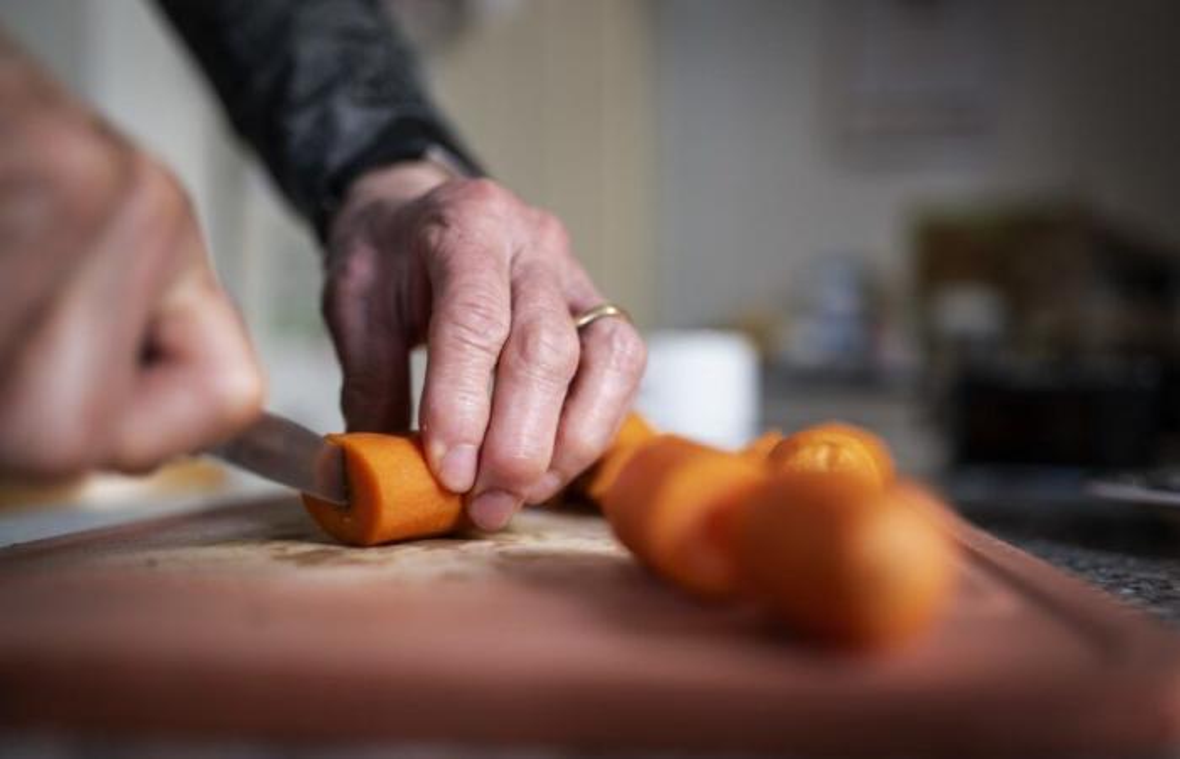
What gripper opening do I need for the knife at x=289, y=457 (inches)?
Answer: 0.8 inches
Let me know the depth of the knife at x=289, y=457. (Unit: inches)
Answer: 21.1 inches
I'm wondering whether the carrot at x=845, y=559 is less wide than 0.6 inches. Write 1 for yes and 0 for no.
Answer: 0
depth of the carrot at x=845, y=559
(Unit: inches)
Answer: 15.5 inches
